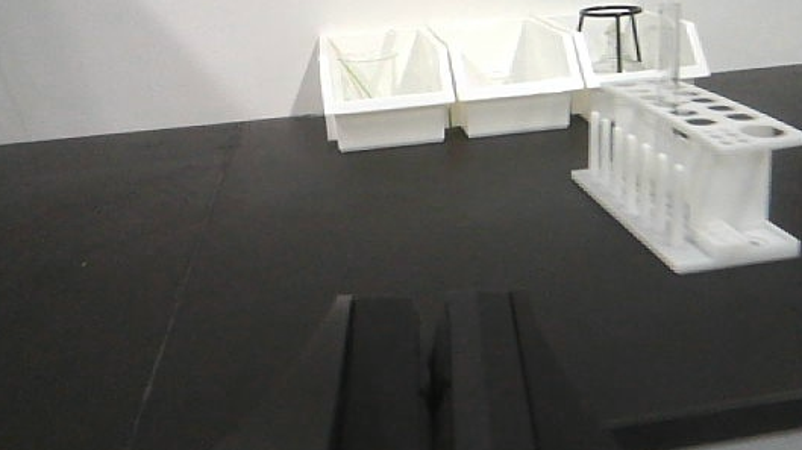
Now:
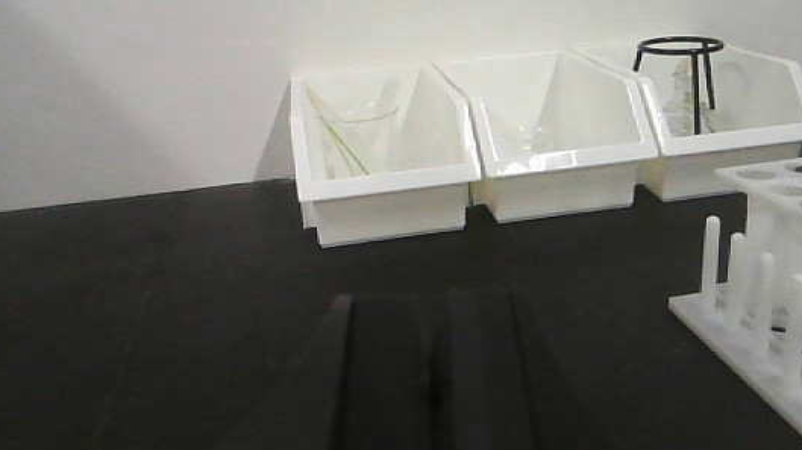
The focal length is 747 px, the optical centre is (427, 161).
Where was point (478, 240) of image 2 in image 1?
[453, 147]
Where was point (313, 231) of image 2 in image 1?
[334, 142]
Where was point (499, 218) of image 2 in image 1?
[470, 134]
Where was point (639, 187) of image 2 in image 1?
[575, 115]
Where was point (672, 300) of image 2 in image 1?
[573, 172]
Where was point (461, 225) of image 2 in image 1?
[441, 138]
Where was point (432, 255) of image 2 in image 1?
[419, 155]
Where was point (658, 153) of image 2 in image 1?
[584, 86]
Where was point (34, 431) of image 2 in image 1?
[161, 236]
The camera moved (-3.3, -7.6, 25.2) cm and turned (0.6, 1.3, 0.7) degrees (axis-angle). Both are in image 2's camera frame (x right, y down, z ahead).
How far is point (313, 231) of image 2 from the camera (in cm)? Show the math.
In image 1: (334, 142)
Lens distortion: small
With the camera's turn undone = (334, 142) rotated by (-0.6, -1.3, -0.7) degrees = (317, 151)
Disparity in y = 151 - 231 = -80 px
Pixels from centre = 151 - 161 = -10 px
Depth = (focal length * move down - pixels from centre * move ahead) / disparity = (747 * (-7.6) - (-10) * 25.2) / (-80) = (-5677.2 - (-252)) / (-80) = -5425.2 / (-80) = 67.8 cm
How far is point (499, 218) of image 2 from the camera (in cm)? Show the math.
In image 1: (470, 134)
Lens distortion: small
With the camera's turn undone = (470, 134) rotated by (-0.6, -1.3, -0.7) degrees = (453, 141)
Disparity in y = 141 - 218 = -77 px
Pixels from centre = 141 - 161 = -20 px
Depth = (focal length * move down - pixels from centre * move ahead) / disparity = (747 * (-7.6) - (-20) * 25.2) / (-77) = (-5677.2 - (-504)) / (-77) = -5173.2 / (-77) = 67.2 cm
